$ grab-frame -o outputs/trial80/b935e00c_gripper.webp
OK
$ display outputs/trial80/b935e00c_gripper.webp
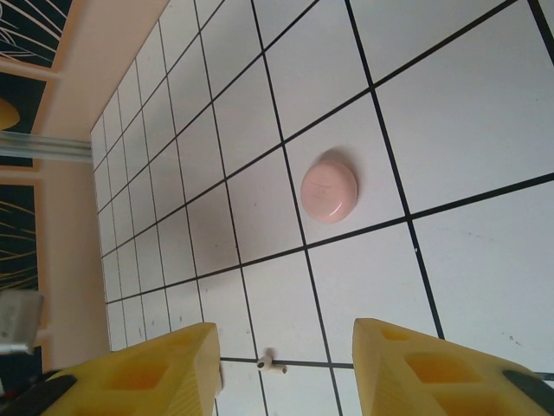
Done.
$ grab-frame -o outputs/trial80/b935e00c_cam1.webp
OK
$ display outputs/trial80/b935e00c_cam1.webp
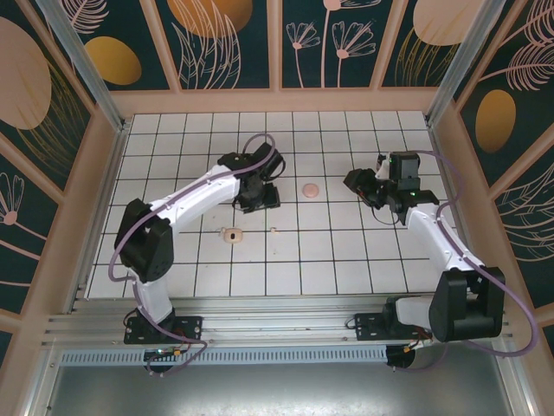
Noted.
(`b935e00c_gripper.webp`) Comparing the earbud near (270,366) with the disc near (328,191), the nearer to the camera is the disc.
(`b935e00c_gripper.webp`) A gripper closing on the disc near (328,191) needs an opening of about 0.05 m.
